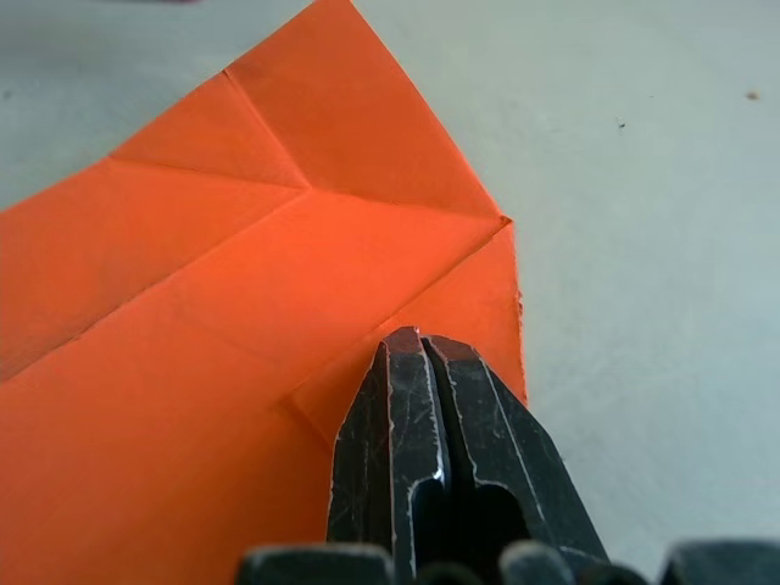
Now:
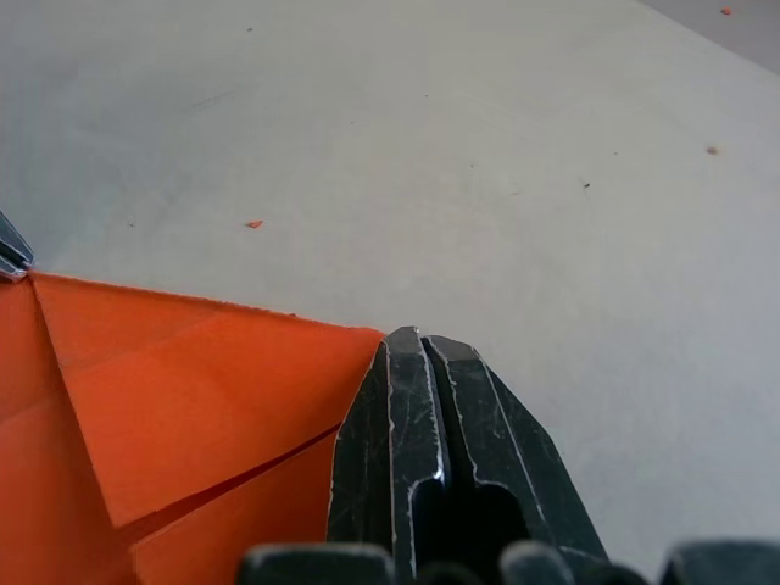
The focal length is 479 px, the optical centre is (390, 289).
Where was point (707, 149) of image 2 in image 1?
[746, 94]
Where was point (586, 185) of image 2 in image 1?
[621, 126]
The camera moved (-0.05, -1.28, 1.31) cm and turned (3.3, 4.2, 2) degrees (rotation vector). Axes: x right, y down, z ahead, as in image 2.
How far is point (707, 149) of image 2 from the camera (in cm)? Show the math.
In image 1: (746, 94)
Lens distortion: small
Without the rotation = (746, 94) rotated by (-3.3, -4.2, -2) degrees = (682, 123)
Parallax in y = 123 - 149 = -26 px
Pixels from centre = 123 - 289 = -166 px
Depth = (focal length * move down - pixels from centre * move ahead) / parallax = (479 * (-1.28) - (-166) * 1.31) / (-26) = (-613.12 - (-217.46)) / (-26) = -395.66 / (-26) = 15.2 cm
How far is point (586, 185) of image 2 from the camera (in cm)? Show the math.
In image 1: (621, 126)
Lens distortion: small
Without the rotation = (621, 126) rotated by (-3.3, -4.2, -2) degrees = (571, 154)
Parallax in y = 154 - 185 = -31 px
Pixels from centre = 154 - 289 = -135 px
Depth = (focal length * move down - pixels from centre * move ahead) / parallax = (479 * (-1.28) - (-135) * 1.31) / (-31) = (-613.12 - (-176.85)) / (-31) = -436.27 / (-31) = 14.1 cm
